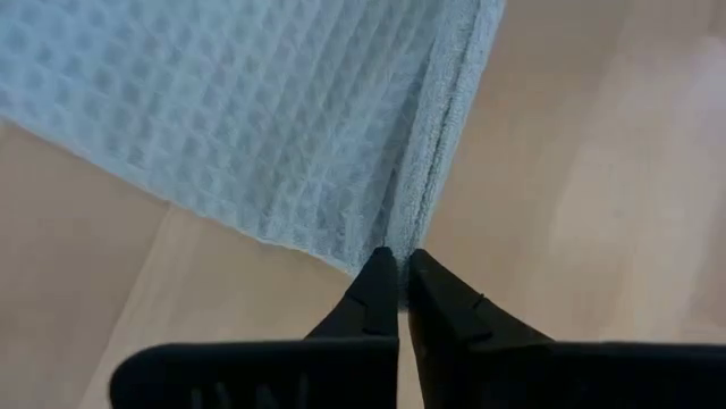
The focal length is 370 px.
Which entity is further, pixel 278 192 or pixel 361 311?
pixel 278 192

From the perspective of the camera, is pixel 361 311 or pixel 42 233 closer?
pixel 361 311

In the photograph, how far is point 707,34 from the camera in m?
0.18

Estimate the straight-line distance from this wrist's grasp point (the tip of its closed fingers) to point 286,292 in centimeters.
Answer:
4.3

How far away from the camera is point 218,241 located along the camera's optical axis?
12.1 centimetres

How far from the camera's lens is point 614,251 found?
0.552 ft

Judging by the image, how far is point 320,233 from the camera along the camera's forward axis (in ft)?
0.42

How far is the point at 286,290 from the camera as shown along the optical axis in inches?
5.03

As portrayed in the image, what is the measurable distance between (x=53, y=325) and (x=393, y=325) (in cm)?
10.6

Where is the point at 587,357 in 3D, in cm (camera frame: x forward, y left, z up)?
(3.5, -2.1, -1.4)

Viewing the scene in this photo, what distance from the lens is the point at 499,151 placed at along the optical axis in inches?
5.86

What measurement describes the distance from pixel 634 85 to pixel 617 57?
0.63 inches

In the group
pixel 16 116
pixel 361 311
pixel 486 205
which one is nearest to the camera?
pixel 361 311

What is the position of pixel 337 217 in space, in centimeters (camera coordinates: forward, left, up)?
(12.8, 1.0, -0.3)

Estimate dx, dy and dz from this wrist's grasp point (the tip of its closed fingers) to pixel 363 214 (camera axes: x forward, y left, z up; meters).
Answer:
(0.018, 0.011, 0.017)

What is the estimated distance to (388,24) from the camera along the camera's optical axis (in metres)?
0.13

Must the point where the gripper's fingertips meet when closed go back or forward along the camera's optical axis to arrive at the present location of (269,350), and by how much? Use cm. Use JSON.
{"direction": "back", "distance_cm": 7.3}

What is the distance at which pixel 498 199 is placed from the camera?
150mm

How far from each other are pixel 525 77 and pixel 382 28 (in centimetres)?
6.4

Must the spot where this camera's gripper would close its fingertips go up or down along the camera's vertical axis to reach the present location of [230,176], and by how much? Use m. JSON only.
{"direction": "up", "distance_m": 0.030}

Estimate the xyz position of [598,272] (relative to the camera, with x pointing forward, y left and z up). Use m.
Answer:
(0.166, -0.106, -0.029)

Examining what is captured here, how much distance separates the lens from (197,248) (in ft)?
0.39

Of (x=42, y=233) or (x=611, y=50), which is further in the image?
(x=611, y=50)

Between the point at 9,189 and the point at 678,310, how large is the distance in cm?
27.5

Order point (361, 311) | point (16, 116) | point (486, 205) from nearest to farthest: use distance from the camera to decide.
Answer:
point (361, 311) → point (16, 116) → point (486, 205)
